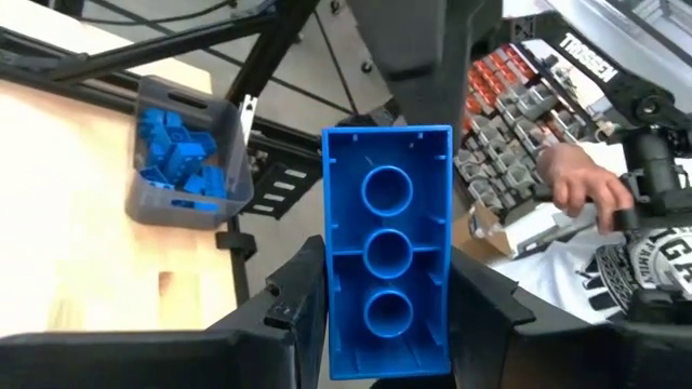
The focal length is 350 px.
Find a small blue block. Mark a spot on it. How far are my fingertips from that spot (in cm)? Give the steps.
Where the fingertips would meet: at (381, 259), depth ≈ 11.0 cm
Small blue block: at (184, 162), depth ≈ 45.1 cm
Ahead = object depth − fingertip depth = 45.1 − 11.0 = 34.1 cm
Right of the fingertips ≈ -22.3 cm
Down from the fingertips ≈ -6.5 cm
Total distance = √(ahead² + right² + down²) = √(34.1² + (-22.3)² + (-6.5)²) = 41.3 cm
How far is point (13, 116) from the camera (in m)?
0.407
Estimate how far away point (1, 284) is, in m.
0.315
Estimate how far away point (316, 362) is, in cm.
7.4
